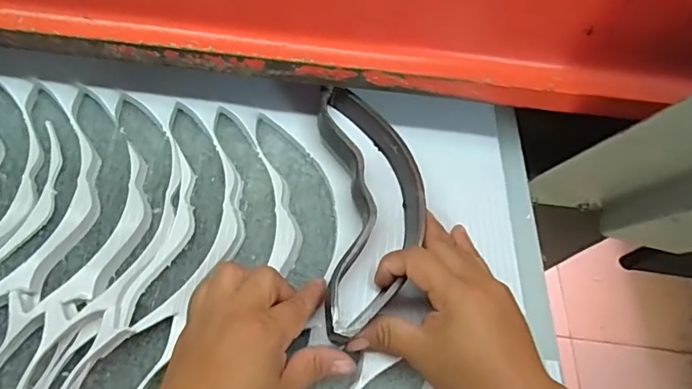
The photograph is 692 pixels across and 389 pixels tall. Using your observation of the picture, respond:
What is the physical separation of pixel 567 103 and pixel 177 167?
1.081 feet

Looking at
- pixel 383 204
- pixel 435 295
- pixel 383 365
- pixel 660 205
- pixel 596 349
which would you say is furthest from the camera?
pixel 596 349

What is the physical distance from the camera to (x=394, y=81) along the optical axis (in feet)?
1.314

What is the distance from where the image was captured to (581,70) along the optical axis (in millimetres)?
416

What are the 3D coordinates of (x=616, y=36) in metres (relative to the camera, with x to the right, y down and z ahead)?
(0.200, -0.120, 0.395)

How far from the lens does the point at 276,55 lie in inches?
14.90

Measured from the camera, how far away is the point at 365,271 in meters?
0.381

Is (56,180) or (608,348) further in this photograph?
(608,348)

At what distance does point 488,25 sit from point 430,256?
0.618 feet

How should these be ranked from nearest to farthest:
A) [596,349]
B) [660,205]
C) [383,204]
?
[383,204]
[660,205]
[596,349]

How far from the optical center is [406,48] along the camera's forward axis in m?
0.404

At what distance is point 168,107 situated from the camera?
0.423 meters

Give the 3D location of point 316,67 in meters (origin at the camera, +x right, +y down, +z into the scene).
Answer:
(-0.025, -0.102, 0.388)

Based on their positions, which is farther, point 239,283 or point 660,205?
point 660,205

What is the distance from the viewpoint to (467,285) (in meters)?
0.327

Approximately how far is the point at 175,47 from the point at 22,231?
188 millimetres

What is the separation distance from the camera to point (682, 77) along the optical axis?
408mm

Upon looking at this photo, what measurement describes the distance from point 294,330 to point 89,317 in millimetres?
148

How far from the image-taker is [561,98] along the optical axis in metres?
0.424

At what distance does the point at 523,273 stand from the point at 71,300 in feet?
1.164

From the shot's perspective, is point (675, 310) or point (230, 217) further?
point (675, 310)

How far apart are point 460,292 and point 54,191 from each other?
0.322 meters

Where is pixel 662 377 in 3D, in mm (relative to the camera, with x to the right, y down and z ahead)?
(890, 520, 1592)
